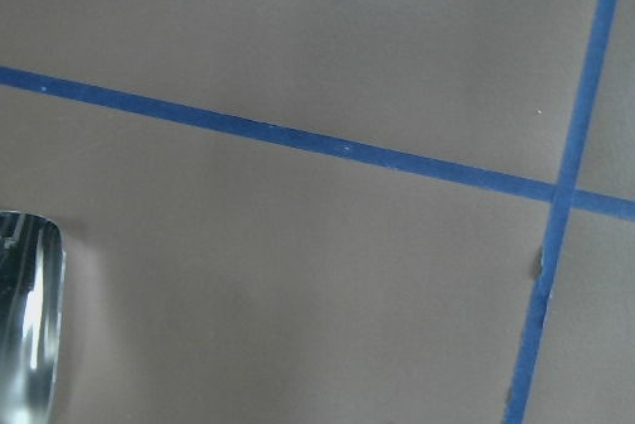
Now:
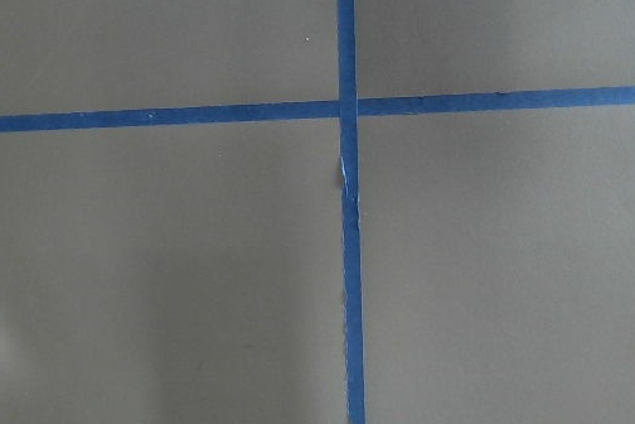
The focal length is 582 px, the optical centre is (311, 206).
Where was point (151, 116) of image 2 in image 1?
[347, 149]
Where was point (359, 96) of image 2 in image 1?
[578, 186]
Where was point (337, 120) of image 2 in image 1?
[548, 205]
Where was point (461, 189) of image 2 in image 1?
out of view
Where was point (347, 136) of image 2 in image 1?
[554, 226]
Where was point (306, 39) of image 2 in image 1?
[537, 111]
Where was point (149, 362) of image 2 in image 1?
[278, 414]
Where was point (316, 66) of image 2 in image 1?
[541, 142]
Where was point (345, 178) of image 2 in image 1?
[542, 269]
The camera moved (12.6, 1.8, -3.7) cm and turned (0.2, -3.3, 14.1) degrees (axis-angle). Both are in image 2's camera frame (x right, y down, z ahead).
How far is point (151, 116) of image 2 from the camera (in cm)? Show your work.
In image 1: (347, 149)
Lens distortion: small
Corrected for the turn = (347, 149) rotated by (-0.2, 3.3, -14.1) degrees = (366, 140)
Parallax in x = 366 - 151 = 215 px
Pixels from centre = 366 - 311 = 55 px
Depth = (focal length × move right - pixels from centre × move ahead) / parallax = (582 × 12.6 - 55 × (-3.7)) / 215 = (7333.2 - (-203.5)) / 215 = 7536.7 / 215 = 35.1 cm
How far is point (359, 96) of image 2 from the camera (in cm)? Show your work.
In image 1: (578, 186)
Lens distortion: small
Corrected for the turn = (578, 186) rotated by (-0.2, 3.3, -14.1) degrees = (606, 117)
Parallax in x = 606 - 359 = 247 px
Pixels from centre = 606 - 311 = 295 px
Depth = (focal length × move right - pixels from centre × move ahead) / parallax = (582 × 12.6 - 295 × (-3.7)) / 247 = (7333.2 - (-1091.5)) / 247 = 8424.7 / 247 = 34.1 cm
